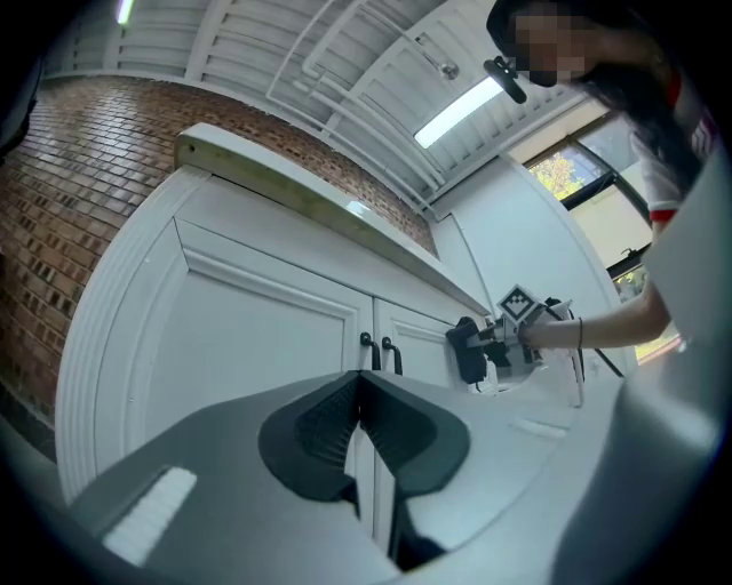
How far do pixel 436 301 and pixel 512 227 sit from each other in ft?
5.83

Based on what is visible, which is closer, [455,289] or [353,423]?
[353,423]

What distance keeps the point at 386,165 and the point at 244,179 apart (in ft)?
7.33

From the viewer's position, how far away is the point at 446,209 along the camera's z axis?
211.5cm

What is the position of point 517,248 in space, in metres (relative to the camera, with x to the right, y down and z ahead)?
(1.464, -0.403, 1.316)

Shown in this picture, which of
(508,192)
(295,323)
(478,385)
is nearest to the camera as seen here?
(295,323)

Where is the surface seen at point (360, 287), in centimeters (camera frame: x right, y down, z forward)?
(-0.6, -0.5, 25.6)

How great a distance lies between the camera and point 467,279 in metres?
1.68

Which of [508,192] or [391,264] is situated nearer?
[391,264]

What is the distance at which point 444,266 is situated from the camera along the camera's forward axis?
41.9 centimetres

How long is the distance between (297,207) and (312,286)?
120 mm

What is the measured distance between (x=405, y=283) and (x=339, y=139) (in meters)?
1.96

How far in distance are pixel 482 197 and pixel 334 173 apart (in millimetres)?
1743

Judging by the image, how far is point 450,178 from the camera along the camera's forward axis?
197.5 cm

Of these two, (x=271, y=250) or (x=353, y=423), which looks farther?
(x=271, y=250)

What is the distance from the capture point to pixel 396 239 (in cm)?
30.2

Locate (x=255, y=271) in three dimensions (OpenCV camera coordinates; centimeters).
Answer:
(-11.5, -2.0, 16.4)

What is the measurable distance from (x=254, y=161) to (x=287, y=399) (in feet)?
0.81

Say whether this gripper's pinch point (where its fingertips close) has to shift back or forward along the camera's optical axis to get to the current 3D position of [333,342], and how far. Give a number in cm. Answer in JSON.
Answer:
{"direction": "forward", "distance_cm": 8.9}

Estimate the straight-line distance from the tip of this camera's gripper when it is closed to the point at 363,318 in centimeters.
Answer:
12.9

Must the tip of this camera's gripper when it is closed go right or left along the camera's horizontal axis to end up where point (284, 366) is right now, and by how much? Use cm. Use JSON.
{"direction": "left", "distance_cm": 8.7}

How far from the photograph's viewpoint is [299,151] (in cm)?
106.9

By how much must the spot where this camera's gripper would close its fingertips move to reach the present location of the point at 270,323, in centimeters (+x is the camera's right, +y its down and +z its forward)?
(-10.3, -1.9, 5.0)

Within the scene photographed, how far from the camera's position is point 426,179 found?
1977 millimetres

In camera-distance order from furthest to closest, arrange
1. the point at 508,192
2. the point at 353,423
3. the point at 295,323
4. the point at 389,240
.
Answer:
the point at 508,192 > the point at 389,240 > the point at 295,323 > the point at 353,423

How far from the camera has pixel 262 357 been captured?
0.14m

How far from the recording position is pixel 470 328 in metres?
0.37
